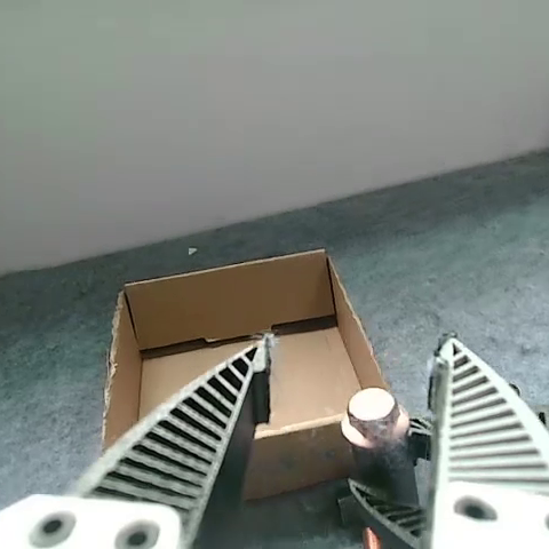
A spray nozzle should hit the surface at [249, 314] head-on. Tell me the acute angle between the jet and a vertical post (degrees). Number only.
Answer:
64
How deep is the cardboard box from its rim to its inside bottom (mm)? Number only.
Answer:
51
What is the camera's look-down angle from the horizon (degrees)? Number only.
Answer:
36
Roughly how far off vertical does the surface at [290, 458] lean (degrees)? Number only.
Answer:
2
